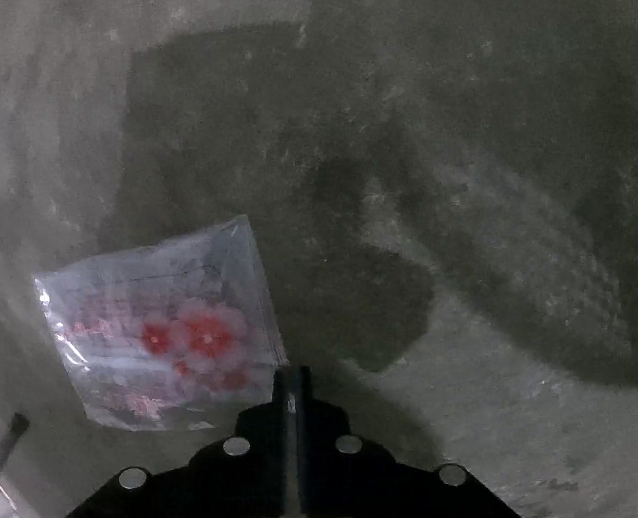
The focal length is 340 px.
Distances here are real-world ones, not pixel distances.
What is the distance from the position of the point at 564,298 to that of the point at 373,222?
75 mm

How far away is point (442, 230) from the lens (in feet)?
0.330

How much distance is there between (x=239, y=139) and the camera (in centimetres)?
10.7

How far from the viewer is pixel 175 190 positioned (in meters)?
0.115

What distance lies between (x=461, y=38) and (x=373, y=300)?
0.095 m

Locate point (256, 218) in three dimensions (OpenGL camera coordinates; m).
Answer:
(-0.021, 0.014, -0.111)

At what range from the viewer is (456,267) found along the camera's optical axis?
0.102m

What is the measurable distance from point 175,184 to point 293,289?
59 millimetres

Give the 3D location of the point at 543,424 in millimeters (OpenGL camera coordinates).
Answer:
(97, -65, -105)

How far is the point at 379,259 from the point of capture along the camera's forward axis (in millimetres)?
106

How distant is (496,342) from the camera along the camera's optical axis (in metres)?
0.103

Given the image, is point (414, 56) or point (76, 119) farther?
point (76, 119)

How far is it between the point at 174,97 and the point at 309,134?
56 mm

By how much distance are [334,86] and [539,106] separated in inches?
2.70

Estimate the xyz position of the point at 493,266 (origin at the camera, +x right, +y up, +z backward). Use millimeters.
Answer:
(57, -1, -99)

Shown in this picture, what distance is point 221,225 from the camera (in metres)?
0.114

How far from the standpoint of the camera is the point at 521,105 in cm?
8.6

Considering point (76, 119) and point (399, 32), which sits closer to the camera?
point (399, 32)

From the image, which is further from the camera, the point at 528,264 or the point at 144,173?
the point at 144,173

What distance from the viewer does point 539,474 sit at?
0.360 ft

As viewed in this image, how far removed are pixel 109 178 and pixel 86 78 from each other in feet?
0.189
